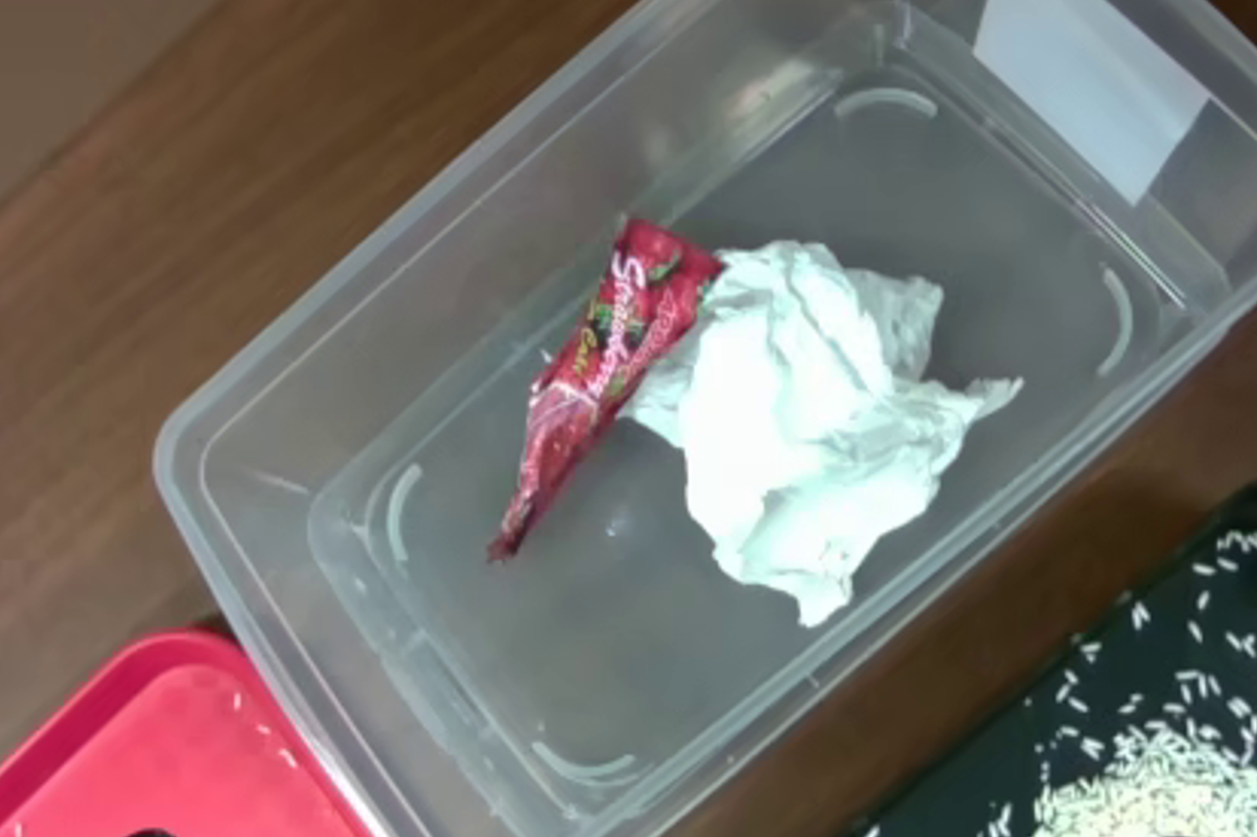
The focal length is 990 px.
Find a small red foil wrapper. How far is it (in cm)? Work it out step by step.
Pixel: (643, 311)
Opposite edges: (496, 557), (679, 238)
Apparent size = √((679 − 496)² + (557 − 238)²) = 368 px
Actual size ≈ 13.4 cm
Depth = focal length × actual size / apparent size = 990 × 13.4 / 368 = 36.0 cm
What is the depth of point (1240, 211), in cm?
29.8
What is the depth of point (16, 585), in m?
0.431
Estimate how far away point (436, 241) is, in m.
0.321
